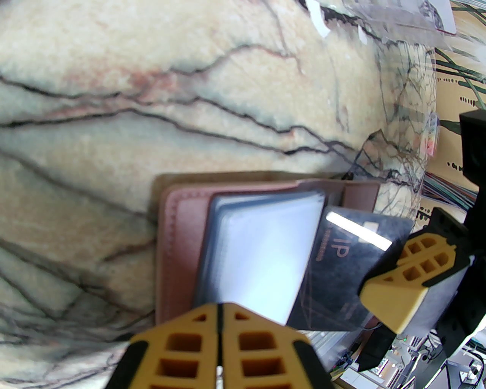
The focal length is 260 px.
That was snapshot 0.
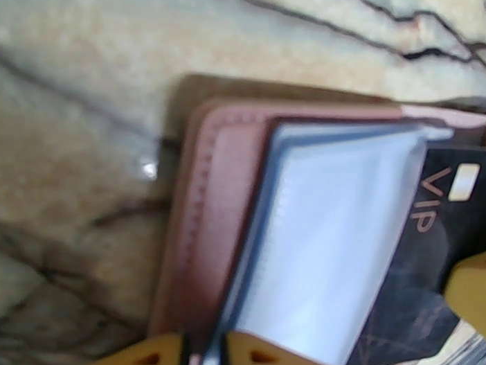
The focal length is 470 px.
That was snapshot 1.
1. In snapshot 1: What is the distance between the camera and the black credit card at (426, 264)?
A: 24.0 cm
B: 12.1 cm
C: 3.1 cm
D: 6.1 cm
B: 12.1 cm
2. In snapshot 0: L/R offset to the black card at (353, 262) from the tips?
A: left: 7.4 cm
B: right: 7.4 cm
B: right: 7.4 cm
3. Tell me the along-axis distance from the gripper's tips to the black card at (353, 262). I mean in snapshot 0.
1.8 cm.
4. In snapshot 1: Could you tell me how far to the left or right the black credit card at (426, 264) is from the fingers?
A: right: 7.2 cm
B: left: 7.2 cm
A: right: 7.2 cm
